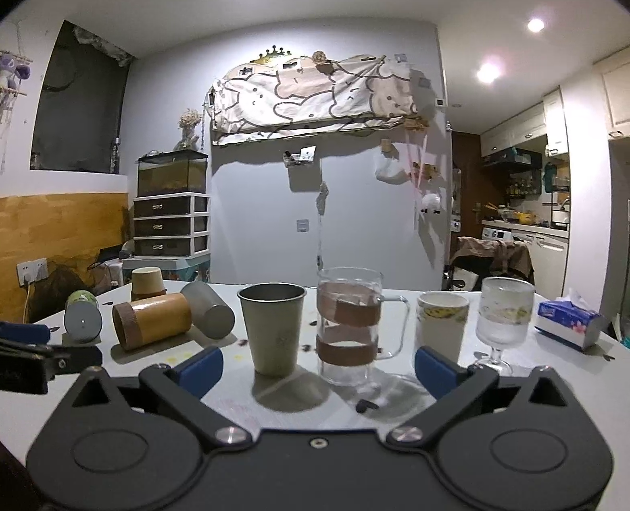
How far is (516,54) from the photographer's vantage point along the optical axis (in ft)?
3.733

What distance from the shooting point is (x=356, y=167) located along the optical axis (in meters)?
1.248

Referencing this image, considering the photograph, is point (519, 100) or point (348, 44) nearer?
point (348, 44)

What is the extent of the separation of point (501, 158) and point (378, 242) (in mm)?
2164

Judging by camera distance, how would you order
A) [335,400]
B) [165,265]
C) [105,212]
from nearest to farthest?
1. [335,400]
2. [165,265]
3. [105,212]

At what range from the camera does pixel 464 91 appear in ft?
6.043

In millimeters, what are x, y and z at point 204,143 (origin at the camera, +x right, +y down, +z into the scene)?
(-537, -552, 1321)

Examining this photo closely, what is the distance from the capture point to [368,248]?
1.292m

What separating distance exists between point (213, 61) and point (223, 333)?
144.7 cm

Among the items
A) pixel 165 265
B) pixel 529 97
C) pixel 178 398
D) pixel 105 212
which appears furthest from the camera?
pixel 529 97

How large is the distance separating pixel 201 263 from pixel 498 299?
1.241 metres

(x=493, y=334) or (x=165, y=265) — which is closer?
(x=493, y=334)

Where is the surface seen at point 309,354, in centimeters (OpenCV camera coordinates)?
(-0.8, 13.5, 39.3)

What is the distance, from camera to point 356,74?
116.4 centimetres

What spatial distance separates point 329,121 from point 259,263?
2.334 ft

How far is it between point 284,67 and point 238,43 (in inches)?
12.89

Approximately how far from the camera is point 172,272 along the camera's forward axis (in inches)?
43.96

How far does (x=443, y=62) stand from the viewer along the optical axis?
1.479 metres

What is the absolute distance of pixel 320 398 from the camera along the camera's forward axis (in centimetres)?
29.3

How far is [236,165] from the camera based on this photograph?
1.316 m

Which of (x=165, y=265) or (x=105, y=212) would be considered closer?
(x=165, y=265)

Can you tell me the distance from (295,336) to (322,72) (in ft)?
4.120

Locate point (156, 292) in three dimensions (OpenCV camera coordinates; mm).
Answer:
(-268, 60, 455)
